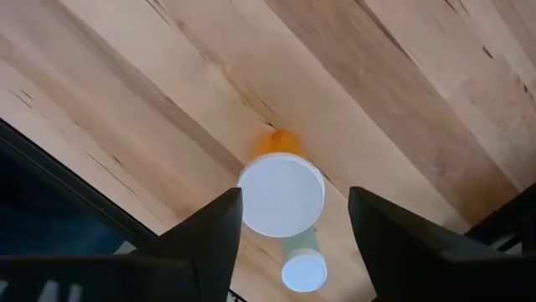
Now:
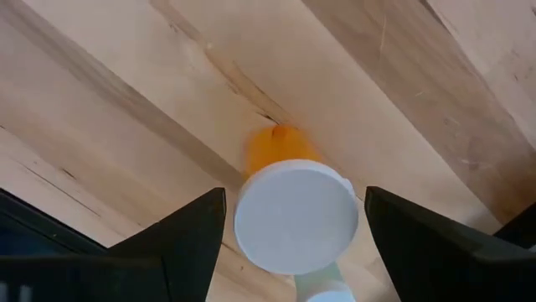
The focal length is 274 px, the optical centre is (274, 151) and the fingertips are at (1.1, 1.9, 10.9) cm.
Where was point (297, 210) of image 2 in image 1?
[279, 186]
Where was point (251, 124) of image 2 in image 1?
[256, 129]
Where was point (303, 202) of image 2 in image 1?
[283, 180]
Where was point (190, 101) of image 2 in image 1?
[211, 110]
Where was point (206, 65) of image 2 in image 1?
[224, 83]
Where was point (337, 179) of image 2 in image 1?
[309, 168]
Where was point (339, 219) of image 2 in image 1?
[310, 195]
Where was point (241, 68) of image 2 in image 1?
[251, 86]
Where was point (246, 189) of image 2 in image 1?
[244, 172]
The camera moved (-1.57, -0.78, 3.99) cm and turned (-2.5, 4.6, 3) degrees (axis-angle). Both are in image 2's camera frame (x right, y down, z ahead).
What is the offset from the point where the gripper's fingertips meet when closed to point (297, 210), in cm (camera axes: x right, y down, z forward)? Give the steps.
Same point in image 1: (279, 186)
Lens distortion: small
With the camera's turn undone = (279, 186) rotated by (2.5, -4.6, -3) degrees = (259, 174)
Shift in x = 259 - 297 = -38 px
Pixels from centre = 259 - 274 = -15 px
Depth = (focal length * move right - pixels from centre * move ahead) / shift = (274 * (-1.57) - (-15) * 3.99) / (-38) = (-430.18 - (-59.85)) / (-38) = -370.33 / (-38) = 9.7 cm
Right of the camera = (x - centre x) * depth / focal length = (297 - 274) * 9.7 / 274 = 0.8 cm
Down from the camera = (y - centre y) * depth / focal length = (210 - 151) * 9.7 / 274 = 2.1 cm
Offset = (right, down, depth) - fingertips = (0.8, 2.1, 9.7) - (1.1, 1.9, 10.9) = (-0.3, 0.2, -1.2) cm
Between the fingers? yes
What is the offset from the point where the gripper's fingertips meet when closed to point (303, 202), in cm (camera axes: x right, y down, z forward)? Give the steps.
Same point in image 1: (283, 180)
Lens distortion: small
With the camera's turn undone = (283, 180) rotated by (2.5, -4.6, -3) degrees = (262, 168)
Shift in x = 262 - 303 = -41 px
Pixels from centre = 262 - 274 = -12 px
Depth = (focal length * move right - pixels from centre * move ahead) / shift = (274 * (-1.57) - (-12) * 3.99) / (-41) = (-430.18 - (-47.88)) / (-41) = -382.3 / (-41) = 9.3 cm
Right of the camera = (x - centre x) * depth / focal length = (303 - 274) * 9.3 / 274 = 1.0 cm
Down from the camera = (y - centre y) * depth / focal length = (202 - 151) * 9.3 / 274 = 1.7 cm
Offset = (right, down, depth) - fingertips = (1.0, 1.7, 9.3) - (1.1, 1.9, 10.9) = (-0.1, -0.2, -1.6) cm
Between the fingers? yes
